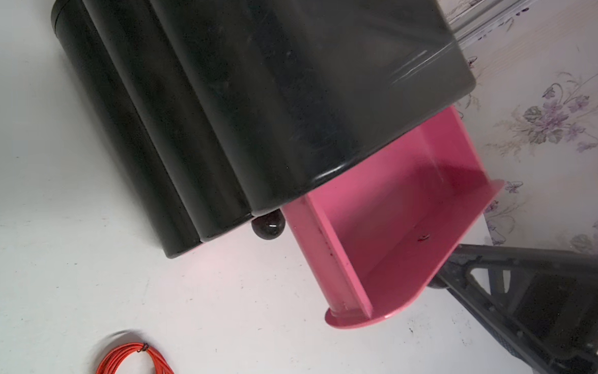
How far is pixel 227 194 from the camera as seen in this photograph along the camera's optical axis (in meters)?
0.188

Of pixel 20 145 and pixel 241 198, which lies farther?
pixel 20 145

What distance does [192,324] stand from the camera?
0.864 ft

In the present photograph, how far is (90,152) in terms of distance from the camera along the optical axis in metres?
0.250

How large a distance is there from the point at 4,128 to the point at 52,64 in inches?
2.60

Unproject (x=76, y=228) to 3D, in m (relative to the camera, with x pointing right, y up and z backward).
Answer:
(-0.165, -0.028, -0.225)

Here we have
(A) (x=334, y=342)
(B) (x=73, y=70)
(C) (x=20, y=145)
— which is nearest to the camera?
(C) (x=20, y=145)

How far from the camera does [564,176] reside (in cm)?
68.9

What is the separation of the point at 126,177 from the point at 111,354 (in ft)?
0.434

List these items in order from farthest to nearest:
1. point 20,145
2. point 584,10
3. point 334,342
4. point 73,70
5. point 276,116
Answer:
point 584,10, point 334,342, point 73,70, point 20,145, point 276,116

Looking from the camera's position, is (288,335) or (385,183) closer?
(385,183)

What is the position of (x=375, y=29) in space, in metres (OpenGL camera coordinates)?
(0.034, 0.072, -0.194)

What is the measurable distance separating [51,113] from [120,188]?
7.5cm

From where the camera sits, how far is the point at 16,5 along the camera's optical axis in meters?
0.247

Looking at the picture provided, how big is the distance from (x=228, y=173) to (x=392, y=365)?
33.3 centimetres

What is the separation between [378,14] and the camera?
0.660 feet

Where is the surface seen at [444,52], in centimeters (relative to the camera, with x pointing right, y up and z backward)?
(8.2, 7.3, -24.2)

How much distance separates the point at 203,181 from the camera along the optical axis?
0.629 feet

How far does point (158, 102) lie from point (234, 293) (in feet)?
0.576

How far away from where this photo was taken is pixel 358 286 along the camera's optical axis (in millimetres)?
166

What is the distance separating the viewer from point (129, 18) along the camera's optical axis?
0.187 metres

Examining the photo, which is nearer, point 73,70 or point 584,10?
point 73,70

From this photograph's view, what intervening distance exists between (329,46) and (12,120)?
0.227 metres
